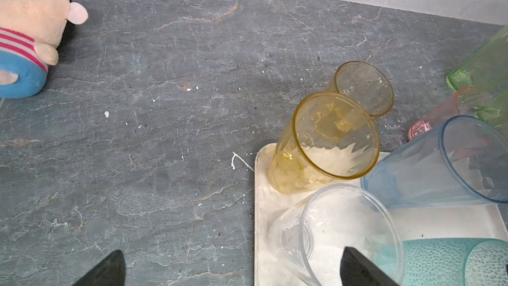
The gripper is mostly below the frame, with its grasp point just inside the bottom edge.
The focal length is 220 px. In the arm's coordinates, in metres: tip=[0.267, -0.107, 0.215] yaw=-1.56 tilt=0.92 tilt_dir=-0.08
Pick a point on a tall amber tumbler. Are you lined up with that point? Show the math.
Tall amber tumbler: at (358, 81)
Spot straight below the gripper: (212, 256)
Offset right in the picture ≈ 0.203 m
Offset up in the picture ≈ 0.217 m
Picture right, in the arm's axes = (cos(yaw), sin(yaw)) = (cos(-1.56), sin(-1.56)) = (0.011, -1.000)
Picture up, in the arm's axes = (-sin(yaw), cos(yaw)) = (1.000, 0.011)
Move = offset right × picture right + offset up × picture up = 0.203 × (0.011, -1.000) + 0.217 × (1.000, 0.011) = (0.219, -0.201) m
Target = tip + move = (0.267, -0.107) + (0.219, -0.201) = (0.486, -0.308) m
Length of the move = √(0.219² + (-0.201)²) = 0.297 m
Lined up (within 0.02 m)? 0.297 ≥ 0.02, so no
